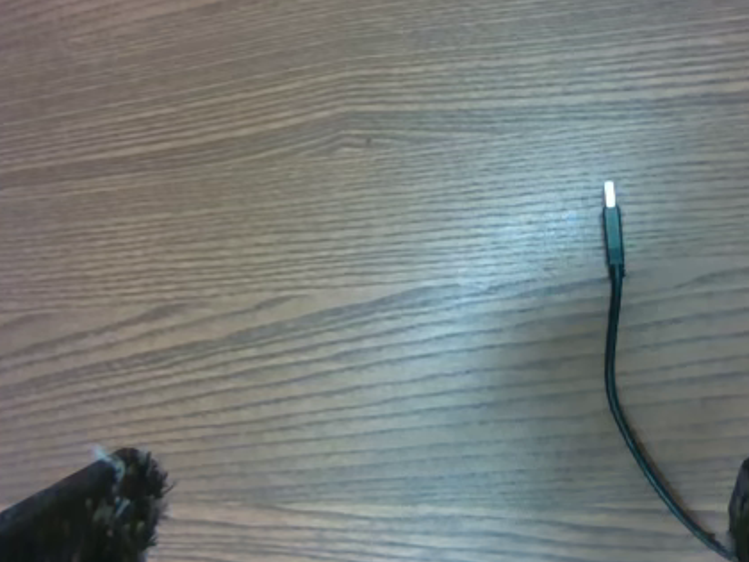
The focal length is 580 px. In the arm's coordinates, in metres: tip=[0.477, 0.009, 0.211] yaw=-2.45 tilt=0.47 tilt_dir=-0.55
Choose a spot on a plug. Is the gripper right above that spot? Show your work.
Plug: at (609, 198)
Going straight down, the gripper lands at: (520, 342)
Error right in the image ≈ 0.045 m
Error up in the image ≈ 0.075 m
Image right, in the arm's axes = (cos(yaw), sin(yaw)) = (cos(-2.45), sin(-2.45)) = (-0.770, -0.638)
Image up, in the arm's axes = (-sin(yaw), cos(yaw)) = (0.638, -0.770)
Move = error right × image right + error up × image up = 0.045 × (-0.770, -0.638) + 0.075 × (0.638, -0.770) = (0.013, -0.086) m
Goal = tip + move = (0.477, 0.009) + (0.013, -0.086) = (0.490, -0.077) m
Length of the move = √(0.013² + (-0.086)²) = 0.087 m
Lined up (within 0.02 m)? 0.087 ≥ 0.02, so no
